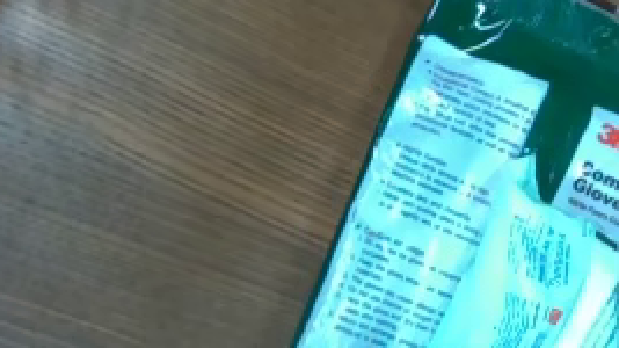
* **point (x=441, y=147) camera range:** 11 in
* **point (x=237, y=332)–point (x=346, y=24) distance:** 5 in
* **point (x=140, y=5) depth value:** 12 in
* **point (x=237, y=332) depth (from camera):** 11 in
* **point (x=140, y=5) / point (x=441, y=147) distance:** 5 in
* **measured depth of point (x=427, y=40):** 11 in
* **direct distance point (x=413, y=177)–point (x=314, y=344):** 3 in
